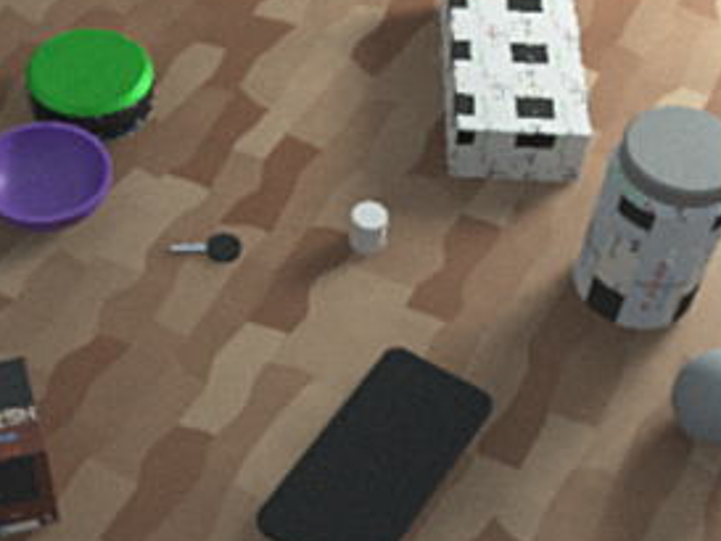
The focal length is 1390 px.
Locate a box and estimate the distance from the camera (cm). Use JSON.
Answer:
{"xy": [513, 72], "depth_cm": 95.3}

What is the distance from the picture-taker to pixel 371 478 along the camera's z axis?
0.779 metres

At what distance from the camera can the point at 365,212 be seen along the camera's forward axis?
887mm

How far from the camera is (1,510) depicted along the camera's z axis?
0.726m

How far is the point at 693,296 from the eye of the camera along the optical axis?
0.869 meters

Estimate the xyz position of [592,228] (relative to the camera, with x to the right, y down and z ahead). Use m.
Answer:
(0.139, -0.025, 0.849)

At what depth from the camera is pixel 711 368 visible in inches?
31.19

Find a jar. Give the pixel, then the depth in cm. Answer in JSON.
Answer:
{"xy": [658, 215], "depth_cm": 79.4}

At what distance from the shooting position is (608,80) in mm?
1021

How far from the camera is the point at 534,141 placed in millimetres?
923

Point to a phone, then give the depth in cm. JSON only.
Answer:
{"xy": [373, 465], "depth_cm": 78.5}

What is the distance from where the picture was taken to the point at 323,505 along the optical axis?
30.12 inches
